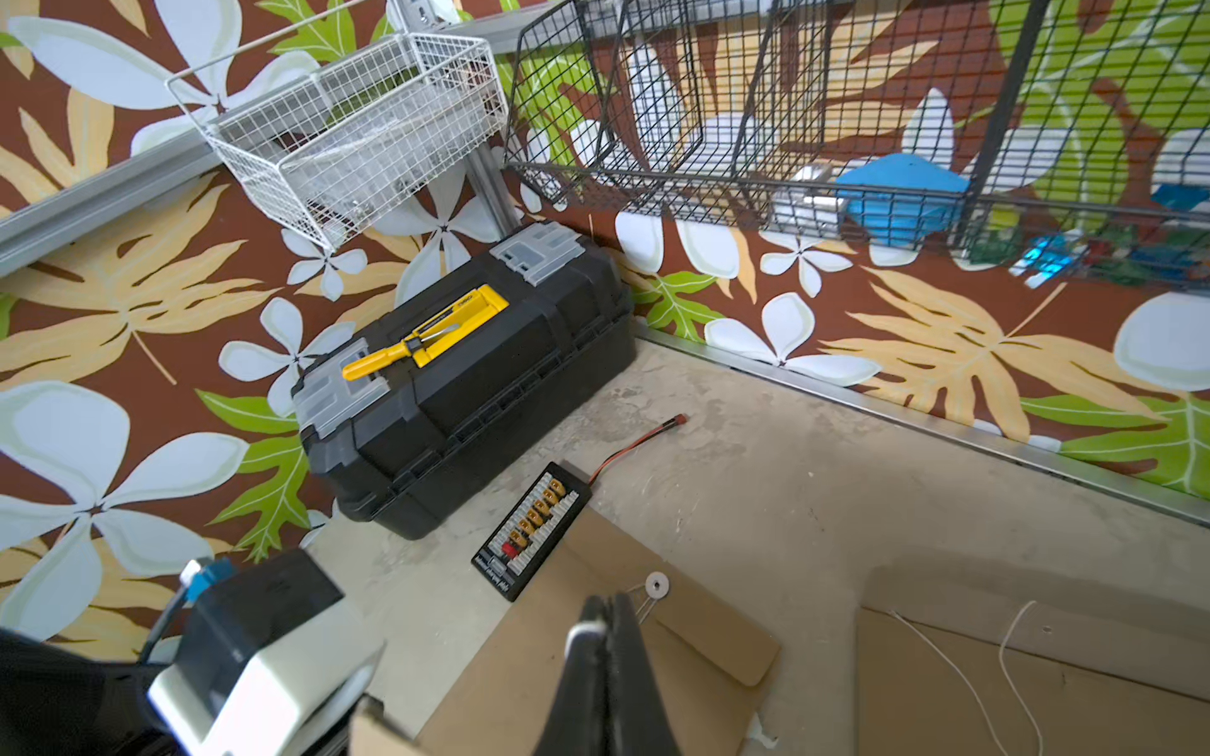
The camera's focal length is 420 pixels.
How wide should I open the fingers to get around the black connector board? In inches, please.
2.7 inches
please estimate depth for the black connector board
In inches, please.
18.7 inches
